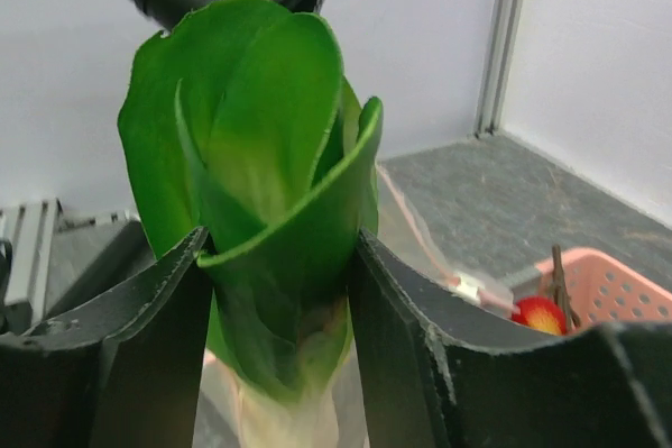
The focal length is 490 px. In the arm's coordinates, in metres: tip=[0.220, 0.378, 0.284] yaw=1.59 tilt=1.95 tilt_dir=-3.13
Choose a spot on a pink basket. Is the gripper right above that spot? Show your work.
Pink basket: pixel (615, 295)
Going straight down, the gripper lands at: (279, 234)
Error right in the picture ≈ 0.273 m
Error up in the picture ≈ 0.185 m (measured parallel to the ground, though from here the point appears below the landing spot)
Picture right, in the arm's axes = (cos(yaw), sin(yaw)) = (cos(1.59), sin(1.59)) = (-0.019, 1.000)
Picture up, in the arm's axes = (-sin(yaw), cos(yaw)) = (-1.000, -0.019)
Move = error right × picture right + error up × picture up = 0.273 × (-0.019, 1.000) + 0.185 × (-1.000, -0.019) = (-0.190, 0.269) m
Target = tip + move = (0.220, 0.378) + (-0.190, 0.269) = (0.030, 0.647) m
Length of the move = √((-0.190)² + 0.269²) = 0.329 m
Lined up (within 0.02 m)? 0.329 ≥ 0.02, so no
